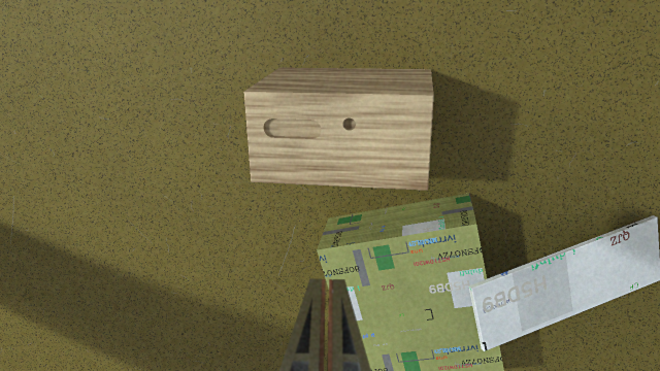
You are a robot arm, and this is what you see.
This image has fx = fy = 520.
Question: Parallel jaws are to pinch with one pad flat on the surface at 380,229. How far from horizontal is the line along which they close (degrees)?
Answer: approx. 0 deg

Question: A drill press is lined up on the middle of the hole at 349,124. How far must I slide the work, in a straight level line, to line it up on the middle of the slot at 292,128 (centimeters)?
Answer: approx. 3 cm

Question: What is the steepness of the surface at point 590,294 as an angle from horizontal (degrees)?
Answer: approx. 23 deg

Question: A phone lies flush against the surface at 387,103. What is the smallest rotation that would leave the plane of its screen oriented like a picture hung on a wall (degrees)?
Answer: approx. 90 deg

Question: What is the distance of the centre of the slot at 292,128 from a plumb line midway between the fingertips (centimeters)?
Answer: approx. 4 cm

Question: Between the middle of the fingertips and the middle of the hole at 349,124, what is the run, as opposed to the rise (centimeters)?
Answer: approx. 2 cm

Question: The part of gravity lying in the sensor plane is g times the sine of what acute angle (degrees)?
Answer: approx. 24 deg

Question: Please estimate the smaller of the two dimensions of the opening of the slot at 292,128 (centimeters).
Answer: approx. 1 cm

